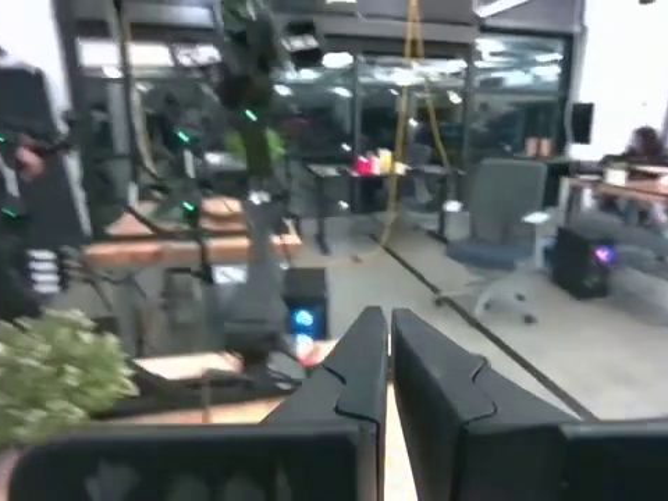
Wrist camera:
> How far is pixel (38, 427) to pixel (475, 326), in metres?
The actual distance between pixel (38, 427) and pixel (475, 326) is close to 2.88 metres.
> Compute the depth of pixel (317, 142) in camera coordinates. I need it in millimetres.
The depth of pixel (317, 142) is 4989 millimetres.
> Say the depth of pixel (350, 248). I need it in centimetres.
Along the camera's viewing axis, pixel (350, 248) is 491 centimetres out.
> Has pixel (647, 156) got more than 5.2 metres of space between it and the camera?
no
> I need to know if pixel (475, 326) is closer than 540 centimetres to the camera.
yes
